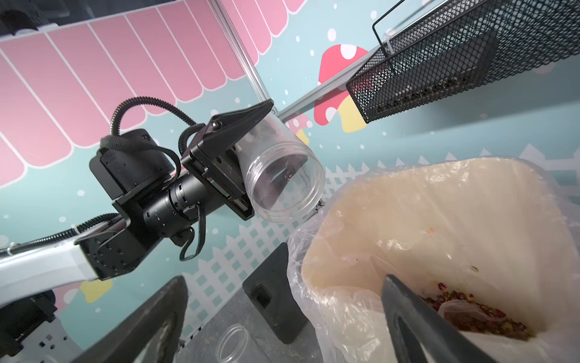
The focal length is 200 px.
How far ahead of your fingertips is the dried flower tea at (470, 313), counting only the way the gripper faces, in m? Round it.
The dried flower tea at (470, 313): 0.13 m.

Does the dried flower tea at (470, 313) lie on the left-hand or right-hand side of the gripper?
I'd say right.

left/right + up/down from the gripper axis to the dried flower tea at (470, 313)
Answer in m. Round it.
Go 0.28 m right and 0.22 m down.

